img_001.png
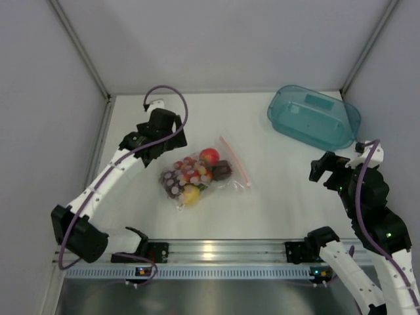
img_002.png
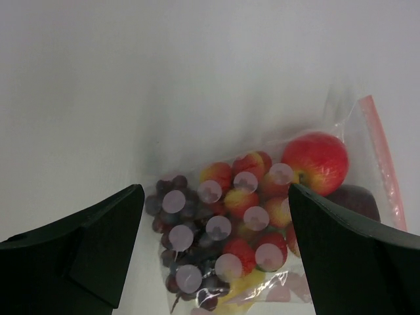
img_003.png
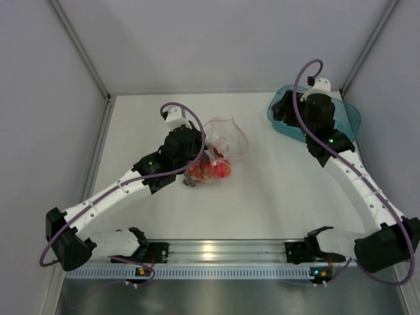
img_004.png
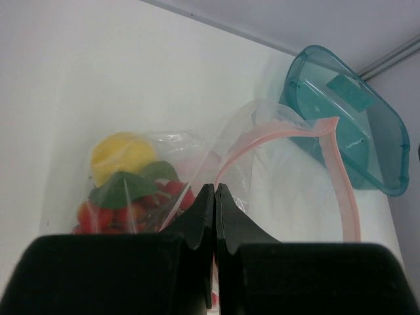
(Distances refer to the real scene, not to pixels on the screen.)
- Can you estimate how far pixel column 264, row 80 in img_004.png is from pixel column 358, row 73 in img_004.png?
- 16.1 inches.
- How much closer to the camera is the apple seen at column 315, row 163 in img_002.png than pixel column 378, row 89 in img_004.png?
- 18.8 inches.
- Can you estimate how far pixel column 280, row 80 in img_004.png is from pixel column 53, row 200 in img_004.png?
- 20.8 inches.
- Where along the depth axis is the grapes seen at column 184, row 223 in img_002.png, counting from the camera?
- 10.5 inches.
